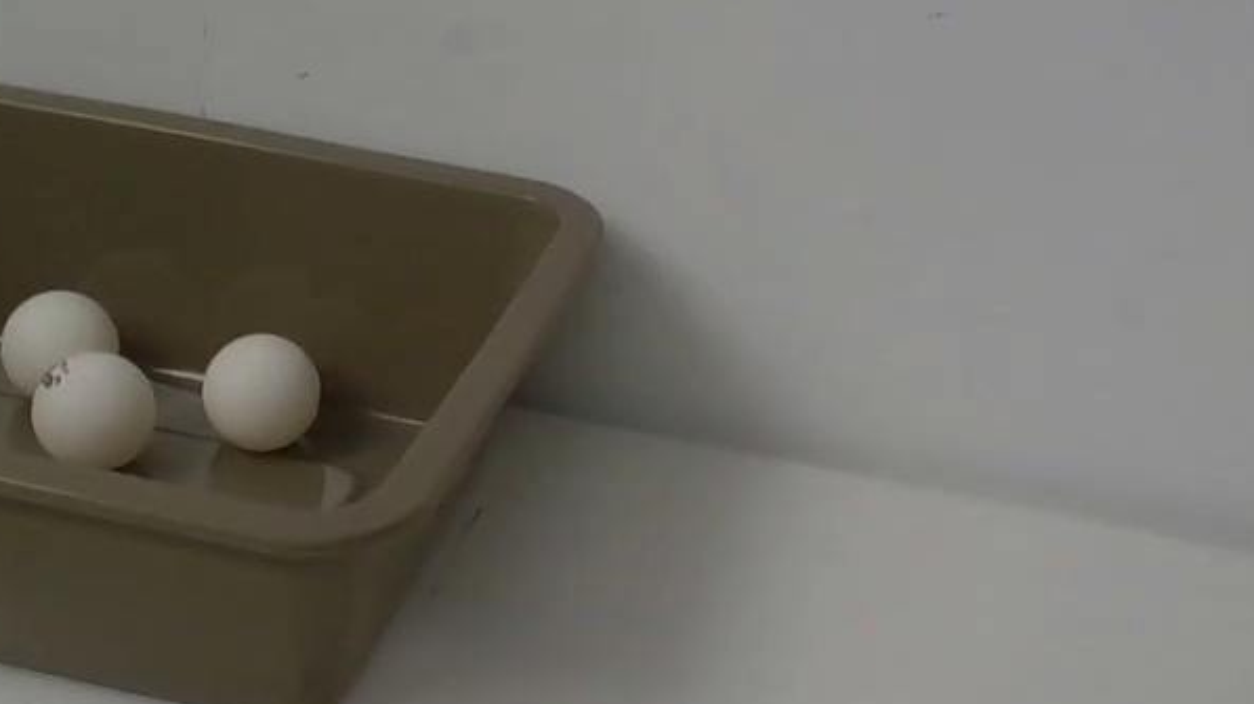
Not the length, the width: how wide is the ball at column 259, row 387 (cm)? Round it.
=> ~4 cm
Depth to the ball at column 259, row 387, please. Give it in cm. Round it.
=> ~65 cm
